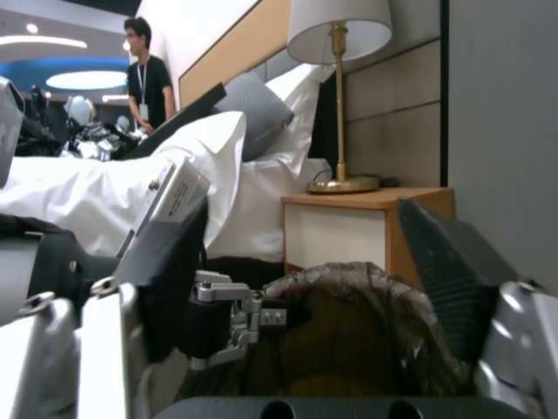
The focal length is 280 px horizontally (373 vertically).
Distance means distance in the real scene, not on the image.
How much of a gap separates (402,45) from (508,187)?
0.42 m

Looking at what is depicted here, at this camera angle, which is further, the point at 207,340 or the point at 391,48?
the point at 391,48

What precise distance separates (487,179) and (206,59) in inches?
71.34

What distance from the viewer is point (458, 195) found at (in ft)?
2.56

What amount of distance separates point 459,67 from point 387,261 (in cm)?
46.1

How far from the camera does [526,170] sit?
0.66m

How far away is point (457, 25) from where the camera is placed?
73.4 centimetres

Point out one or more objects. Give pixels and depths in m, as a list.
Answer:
- brass lamp (340, 87): 0.883 m
- white bedding (115, 192): 0.585 m

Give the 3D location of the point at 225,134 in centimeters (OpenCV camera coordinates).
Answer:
(-13.7, -14.1, 71.0)

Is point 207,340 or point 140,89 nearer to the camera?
point 207,340

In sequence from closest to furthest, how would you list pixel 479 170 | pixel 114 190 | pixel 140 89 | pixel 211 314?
pixel 211 314, pixel 114 190, pixel 479 170, pixel 140 89

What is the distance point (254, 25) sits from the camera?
4.897ft

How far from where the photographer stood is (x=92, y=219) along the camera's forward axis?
55.9cm

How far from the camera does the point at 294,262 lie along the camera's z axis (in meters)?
0.85

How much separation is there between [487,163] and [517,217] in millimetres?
119

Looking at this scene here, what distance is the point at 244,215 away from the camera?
0.84 meters

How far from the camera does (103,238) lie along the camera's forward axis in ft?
1.86

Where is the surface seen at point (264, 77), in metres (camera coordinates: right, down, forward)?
(-0.080, -0.518, 1.484)
